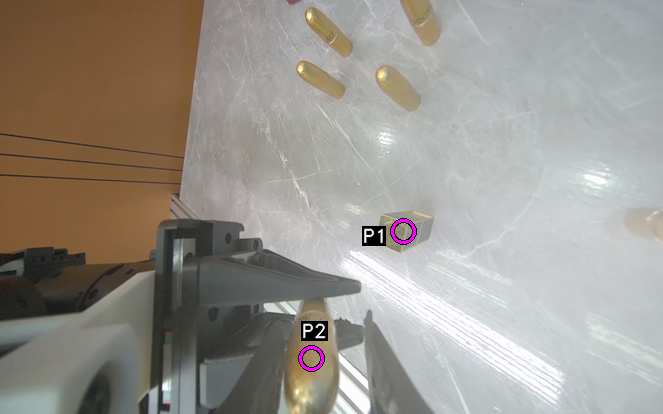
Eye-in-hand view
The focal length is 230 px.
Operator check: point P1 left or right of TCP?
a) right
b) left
a)
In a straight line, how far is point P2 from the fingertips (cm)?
1.9 centimetres
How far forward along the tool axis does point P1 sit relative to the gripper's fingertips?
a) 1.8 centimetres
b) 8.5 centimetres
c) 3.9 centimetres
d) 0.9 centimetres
b)
